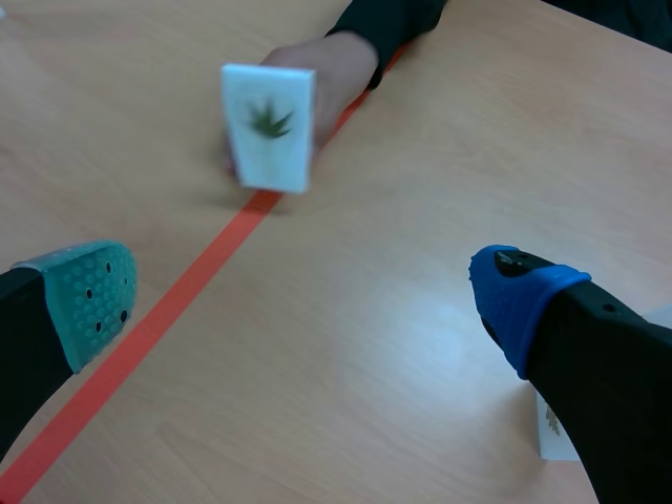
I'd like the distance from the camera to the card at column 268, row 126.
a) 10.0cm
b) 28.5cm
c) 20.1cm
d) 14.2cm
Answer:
b
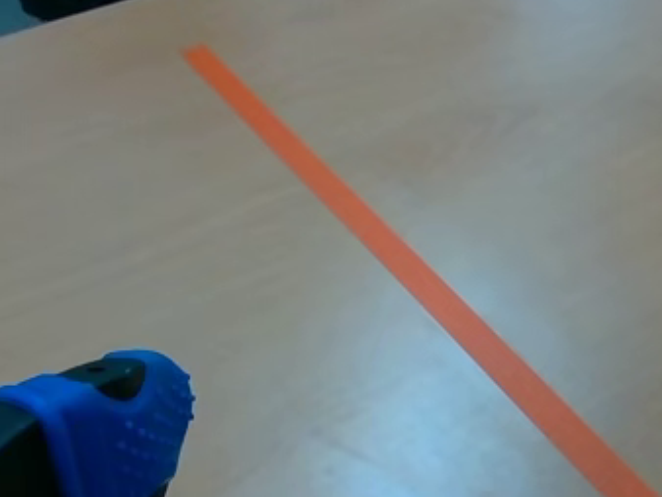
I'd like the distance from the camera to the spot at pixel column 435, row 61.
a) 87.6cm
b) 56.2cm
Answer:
b
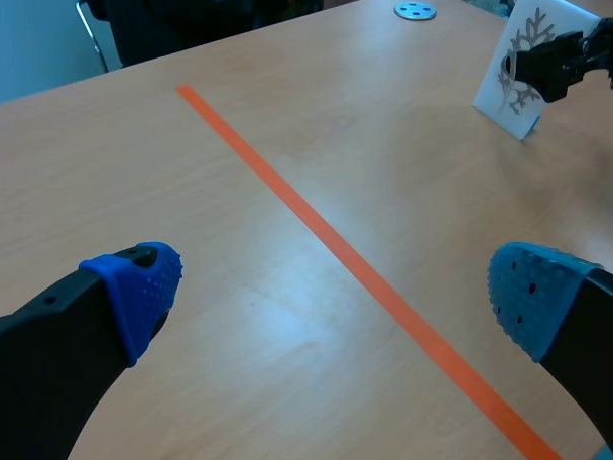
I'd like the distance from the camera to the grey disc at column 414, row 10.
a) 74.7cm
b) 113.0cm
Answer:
a
